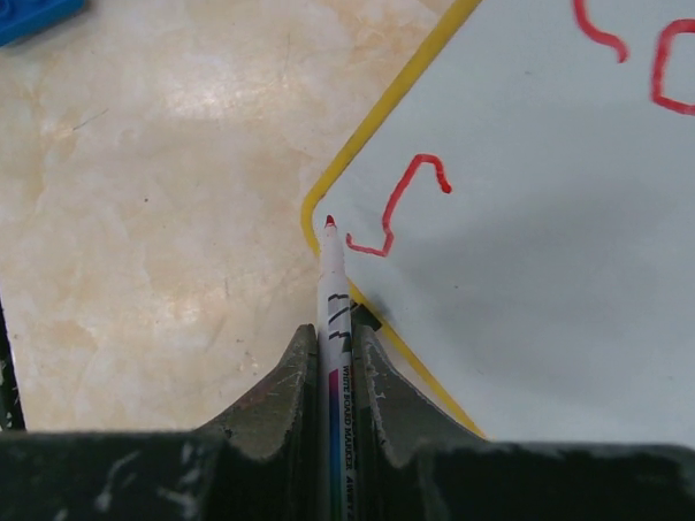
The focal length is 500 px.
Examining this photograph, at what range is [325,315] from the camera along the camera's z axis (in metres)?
0.146

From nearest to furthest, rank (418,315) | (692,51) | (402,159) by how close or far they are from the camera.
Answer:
(692,51), (402,159), (418,315)

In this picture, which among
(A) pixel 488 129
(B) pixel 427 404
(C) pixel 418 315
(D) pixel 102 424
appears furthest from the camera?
(D) pixel 102 424

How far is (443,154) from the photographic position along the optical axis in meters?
0.164

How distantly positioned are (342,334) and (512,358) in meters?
0.090

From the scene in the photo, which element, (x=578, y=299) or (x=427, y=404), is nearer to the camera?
(x=427, y=404)

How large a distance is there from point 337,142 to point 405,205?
0.084 meters

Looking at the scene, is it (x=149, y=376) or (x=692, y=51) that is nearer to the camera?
(x=692, y=51)

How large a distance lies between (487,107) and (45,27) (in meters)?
0.232

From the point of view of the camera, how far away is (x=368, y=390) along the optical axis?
9.2 centimetres

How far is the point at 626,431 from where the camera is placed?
6.82 inches

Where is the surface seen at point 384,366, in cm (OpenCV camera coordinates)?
(0.8, 2.3, 10.6)

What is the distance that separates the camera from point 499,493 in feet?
0.103

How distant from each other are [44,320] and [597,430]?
25.0 centimetres

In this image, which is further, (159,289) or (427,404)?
(159,289)

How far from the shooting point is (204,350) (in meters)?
0.243

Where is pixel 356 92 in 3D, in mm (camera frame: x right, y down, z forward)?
(4, -86, 255)

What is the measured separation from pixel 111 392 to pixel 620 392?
22.1 cm

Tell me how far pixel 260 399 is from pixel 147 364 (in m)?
0.176

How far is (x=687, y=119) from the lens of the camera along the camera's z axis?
12.1cm

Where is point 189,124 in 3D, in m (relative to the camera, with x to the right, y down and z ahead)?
(-0.079, -0.068, 0.251)

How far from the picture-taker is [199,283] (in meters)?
0.245

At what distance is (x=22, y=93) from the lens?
0.250m
